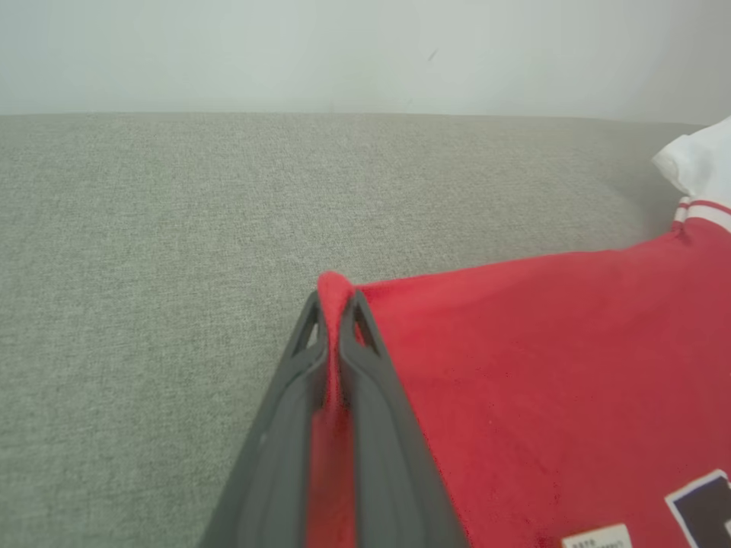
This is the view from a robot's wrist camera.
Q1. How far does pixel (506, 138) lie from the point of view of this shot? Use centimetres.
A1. about 36.1 cm

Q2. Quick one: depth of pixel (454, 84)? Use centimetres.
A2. about 52.6 cm

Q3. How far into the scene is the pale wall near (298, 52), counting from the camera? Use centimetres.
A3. about 43.5 cm

